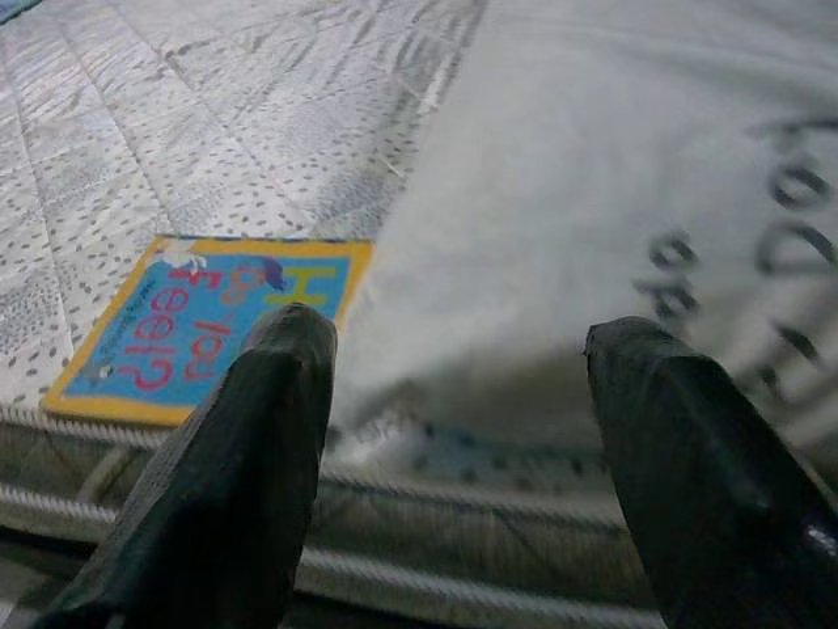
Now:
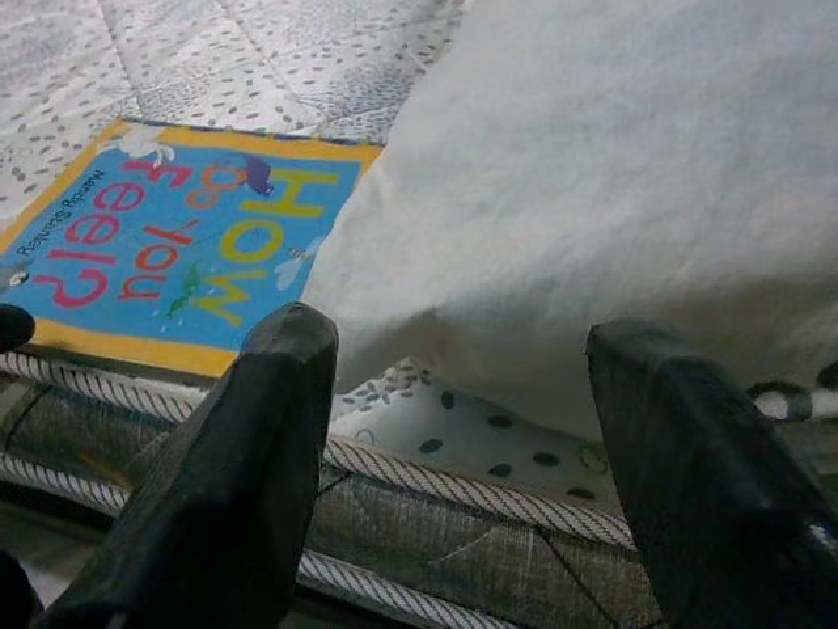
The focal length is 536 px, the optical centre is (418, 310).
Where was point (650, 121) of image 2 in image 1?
[519, 258]
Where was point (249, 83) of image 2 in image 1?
[255, 194]
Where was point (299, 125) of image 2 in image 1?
[298, 227]
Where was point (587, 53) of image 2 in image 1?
[484, 214]
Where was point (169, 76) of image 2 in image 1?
[190, 193]
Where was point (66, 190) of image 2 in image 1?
[128, 298]
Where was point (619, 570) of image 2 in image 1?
[551, 533]
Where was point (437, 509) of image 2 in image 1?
[427, 506]
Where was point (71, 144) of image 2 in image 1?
[122, 259]
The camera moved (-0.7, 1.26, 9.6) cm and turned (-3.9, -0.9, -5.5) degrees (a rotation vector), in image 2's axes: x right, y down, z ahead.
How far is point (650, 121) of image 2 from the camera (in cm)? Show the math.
Match in image 1: (519, 258)
Lens distortion: small
Without the rotation = (519, 258) rotated by (3.9, 0.9, 5.5) degrees = (535, 231)
Disparity in x = 535 − 650 = -115 px
Pixels from centre = 535 − 418 = 117 px
Depth = (focal length × move right − pixels from centre × move ahead) ÷ disparity = (536 × (-0.7) − 117 × 9.6) ÷ (-115) = (-375.2 − 1123.2) ÷ (-115) = -1498.4 ÷ (-115) = 13.0 cm
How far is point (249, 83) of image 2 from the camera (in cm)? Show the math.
Match in image 1: (255, 194)
Lens distortion: small
Without the rotation = (255, 194) rotated by (3.9, 0.9, 5.5) degrees = (275, 141)
Disparity in y = 141 − 83 = 58 px
Pixels from centre = 141 − 310 = -169 px
Depth = (focal length × move down − pixels from centre × move ahead) ÷ disparity = (536 × 1.26 − (-169) × 9.6) ÷ 58 = (675.36 − (-1622.4)) ÷ 58 = 2297.76 ÷ 58 = 39.6 cm
